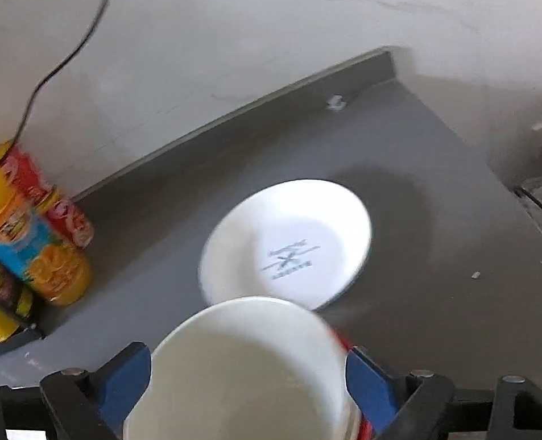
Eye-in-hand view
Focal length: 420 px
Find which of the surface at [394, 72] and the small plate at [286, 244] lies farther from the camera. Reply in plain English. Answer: The surface at [394, 72], it's more distant.
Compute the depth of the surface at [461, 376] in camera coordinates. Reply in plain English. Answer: Depth: 28.3 cm.
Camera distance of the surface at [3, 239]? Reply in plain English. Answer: It's roughly 43.0 cm from the lens.
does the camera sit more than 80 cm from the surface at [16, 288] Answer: Nope.
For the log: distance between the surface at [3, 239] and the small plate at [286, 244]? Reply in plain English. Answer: Somewhere around 33.5 cm.
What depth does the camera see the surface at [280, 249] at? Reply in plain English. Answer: Looks like 43.7 cm.
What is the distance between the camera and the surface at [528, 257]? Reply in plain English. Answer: About 32.3 cm.
